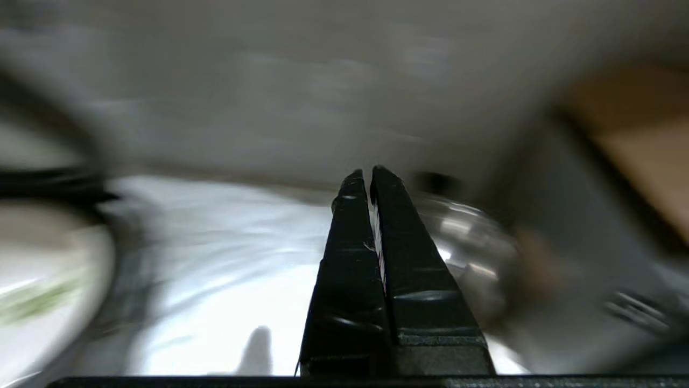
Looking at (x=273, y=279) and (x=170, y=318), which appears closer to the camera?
(x=170, y=318)

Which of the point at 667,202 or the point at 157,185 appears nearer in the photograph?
the point at 667,202

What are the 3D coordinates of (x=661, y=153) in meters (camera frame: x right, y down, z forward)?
(0.340, -0.047, 0.370)

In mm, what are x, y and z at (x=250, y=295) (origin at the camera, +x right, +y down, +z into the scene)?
(-144, 148, 520)

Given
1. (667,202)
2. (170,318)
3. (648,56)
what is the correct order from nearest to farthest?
(667,202) → (170,318) → (648,56)

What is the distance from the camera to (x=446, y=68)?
1.747ft

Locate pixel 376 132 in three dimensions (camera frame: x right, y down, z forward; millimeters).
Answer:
(53, -113, 608)

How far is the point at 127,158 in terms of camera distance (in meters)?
0.621

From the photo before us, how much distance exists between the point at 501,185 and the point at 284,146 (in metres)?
0.428

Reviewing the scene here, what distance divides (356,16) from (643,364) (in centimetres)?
53.4

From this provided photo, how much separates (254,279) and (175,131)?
28.7cm

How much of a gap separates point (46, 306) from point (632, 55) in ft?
2.923

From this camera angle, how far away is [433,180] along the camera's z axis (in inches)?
25.44

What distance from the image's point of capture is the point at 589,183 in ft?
1.511

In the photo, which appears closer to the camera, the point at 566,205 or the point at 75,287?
the point at 75,287

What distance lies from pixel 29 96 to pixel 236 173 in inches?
12.83

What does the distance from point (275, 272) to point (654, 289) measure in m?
0.474

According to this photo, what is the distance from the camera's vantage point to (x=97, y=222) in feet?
1.265

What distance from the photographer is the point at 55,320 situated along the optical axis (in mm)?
419

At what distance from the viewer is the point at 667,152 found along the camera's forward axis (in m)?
0.367

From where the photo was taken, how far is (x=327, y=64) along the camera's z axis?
52.0 cm

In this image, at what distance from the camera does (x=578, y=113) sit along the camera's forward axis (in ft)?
1.626

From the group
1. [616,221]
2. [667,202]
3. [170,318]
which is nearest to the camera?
[667,202]
